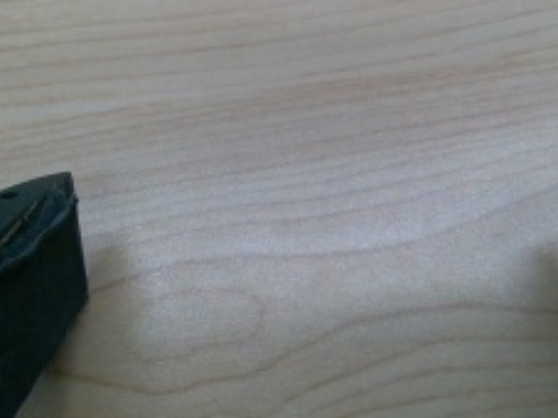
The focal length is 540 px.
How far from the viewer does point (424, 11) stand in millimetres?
129

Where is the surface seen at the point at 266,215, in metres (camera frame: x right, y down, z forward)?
(-0.002, 0.001, 0.110)

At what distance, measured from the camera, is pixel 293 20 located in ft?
0.42

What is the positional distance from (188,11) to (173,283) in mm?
68

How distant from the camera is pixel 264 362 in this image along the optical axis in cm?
9.9

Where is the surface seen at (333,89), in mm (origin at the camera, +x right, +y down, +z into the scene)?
(12, -27, 121)

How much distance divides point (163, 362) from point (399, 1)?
3.94 inches

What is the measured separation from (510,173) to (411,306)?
0.121 ft

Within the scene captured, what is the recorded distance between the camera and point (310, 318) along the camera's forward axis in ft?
0.34

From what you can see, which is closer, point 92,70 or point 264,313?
point 264,313

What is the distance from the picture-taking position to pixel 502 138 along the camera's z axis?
0.380ft

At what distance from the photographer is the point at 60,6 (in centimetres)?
13.2

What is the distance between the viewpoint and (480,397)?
0.10 m

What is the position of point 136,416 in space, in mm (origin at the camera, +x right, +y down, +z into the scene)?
(-25, 37, 96)

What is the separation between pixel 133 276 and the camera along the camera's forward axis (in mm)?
106

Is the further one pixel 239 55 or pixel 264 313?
pixel 239 55

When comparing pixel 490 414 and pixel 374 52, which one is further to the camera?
pixel 374 52

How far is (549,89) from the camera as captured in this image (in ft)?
0.40

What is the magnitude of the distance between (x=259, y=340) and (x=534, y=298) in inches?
2.10
